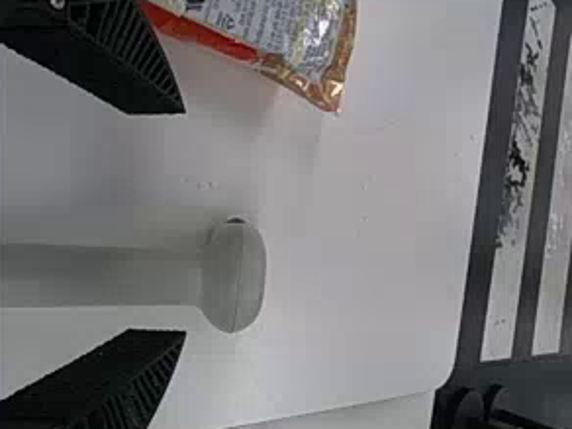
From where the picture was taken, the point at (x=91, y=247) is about 260 mm away.
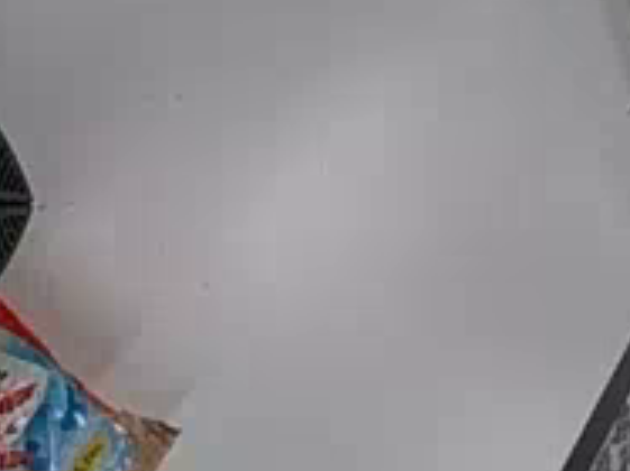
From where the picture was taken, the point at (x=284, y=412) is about 321 mm away.
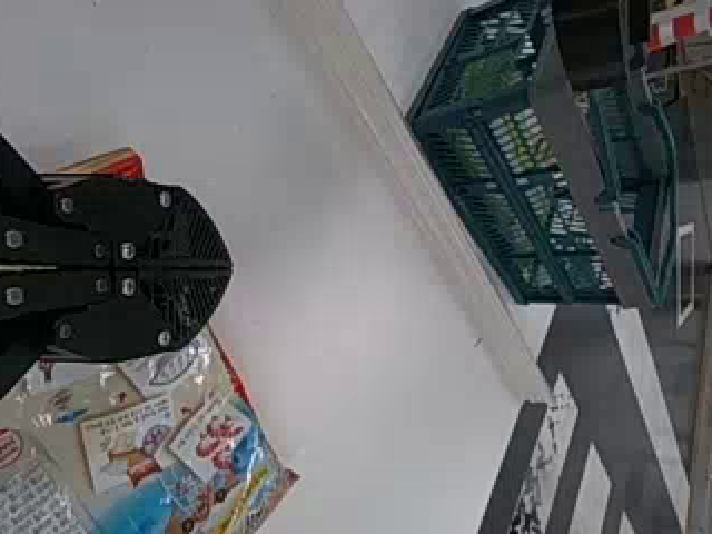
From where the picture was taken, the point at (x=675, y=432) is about 4807 mm away.
